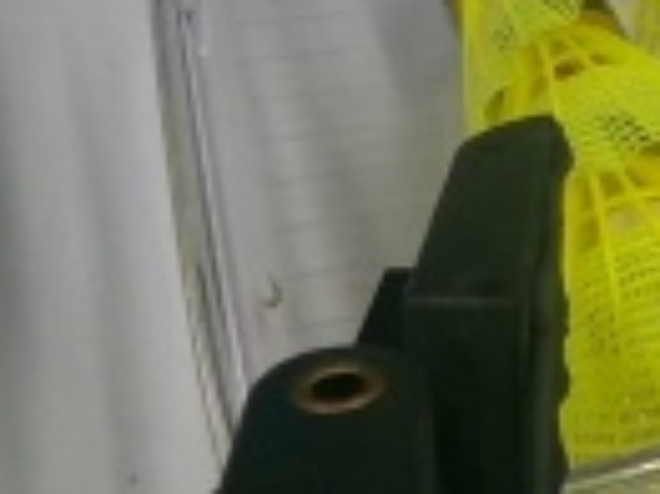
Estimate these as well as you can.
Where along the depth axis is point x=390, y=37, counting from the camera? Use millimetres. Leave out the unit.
240
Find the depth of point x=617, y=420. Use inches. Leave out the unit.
5
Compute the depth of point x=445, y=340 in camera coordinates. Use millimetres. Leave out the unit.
73
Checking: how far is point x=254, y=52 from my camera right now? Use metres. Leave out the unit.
0.24
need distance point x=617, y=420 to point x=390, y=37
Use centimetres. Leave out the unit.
13
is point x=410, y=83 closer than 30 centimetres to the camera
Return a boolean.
true
